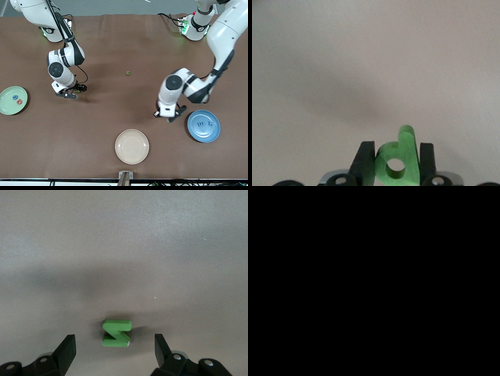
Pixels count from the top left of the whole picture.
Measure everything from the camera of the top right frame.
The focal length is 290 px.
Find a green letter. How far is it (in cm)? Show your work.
Location: (406, 155)
Opposite edges: (375, 159), (418, 155)
Size in pixels = sqrt((418 - 375)^2 + (159 - 155)^2) = 43 px
Actual size: about 2.3 cm
Distance = focal length * actual size / size in pixels = 290 * 2.3 / 43 = 15.5 cm
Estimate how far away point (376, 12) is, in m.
0.222
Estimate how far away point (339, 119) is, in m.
0.222
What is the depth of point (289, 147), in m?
0.220
